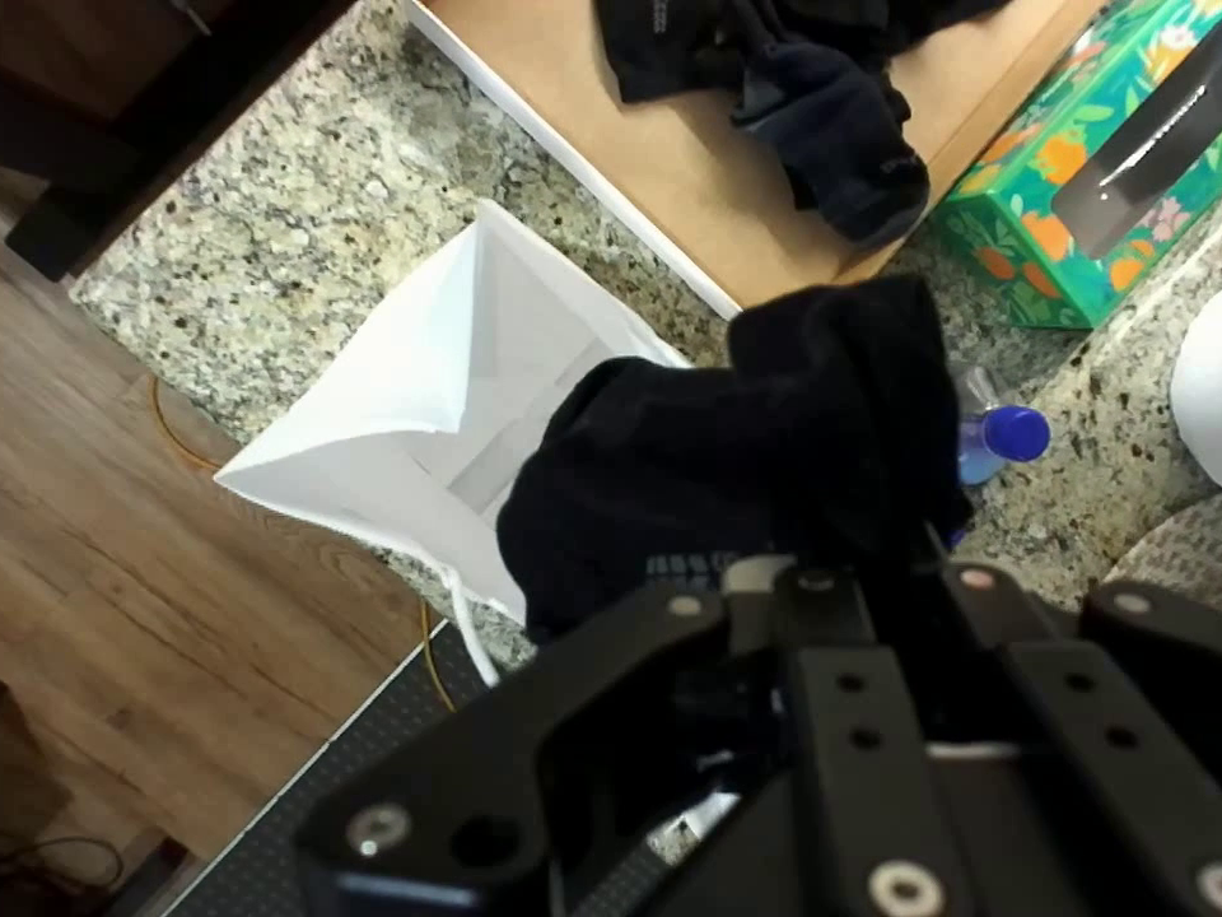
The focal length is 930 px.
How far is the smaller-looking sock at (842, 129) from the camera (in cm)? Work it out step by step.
Physical size ≈ 7.6 cm
Opposite edges: (788, 172), (886, 96)
Size in pixels = √((886 − 788)² + (172 − 96)²) = 124 px
Distance from the camera = focal length × physical size ÷ size in pixels = 930 × 7.6 ÷ 124 = 57.0 cm
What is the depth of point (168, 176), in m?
1.29
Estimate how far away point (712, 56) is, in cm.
59.5
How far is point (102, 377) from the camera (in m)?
1.35
